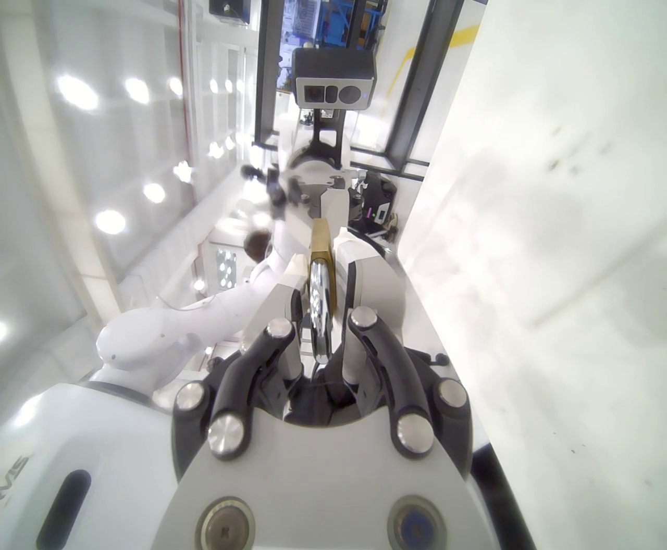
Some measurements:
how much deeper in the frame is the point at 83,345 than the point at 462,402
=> 317 centimeters
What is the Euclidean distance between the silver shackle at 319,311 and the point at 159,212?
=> 501 centimeters
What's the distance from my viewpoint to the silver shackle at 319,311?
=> 10 centimeters
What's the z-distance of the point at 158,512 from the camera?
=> 22 centimeters
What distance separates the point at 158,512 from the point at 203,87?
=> 574 centimeters
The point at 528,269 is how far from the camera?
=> 24 centimeters
